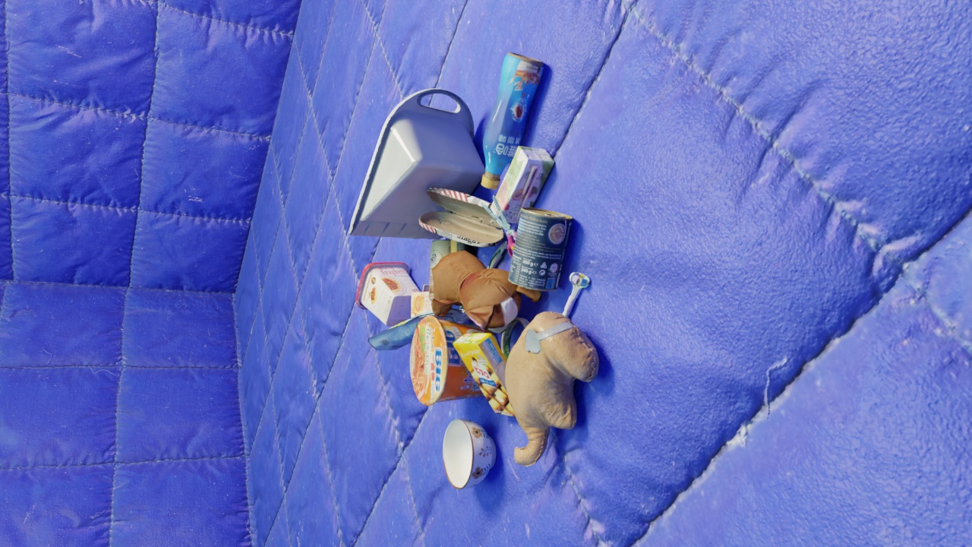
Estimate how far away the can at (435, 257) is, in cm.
131.8
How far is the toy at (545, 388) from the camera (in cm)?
98.0
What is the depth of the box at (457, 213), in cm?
119.3
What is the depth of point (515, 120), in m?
1.107
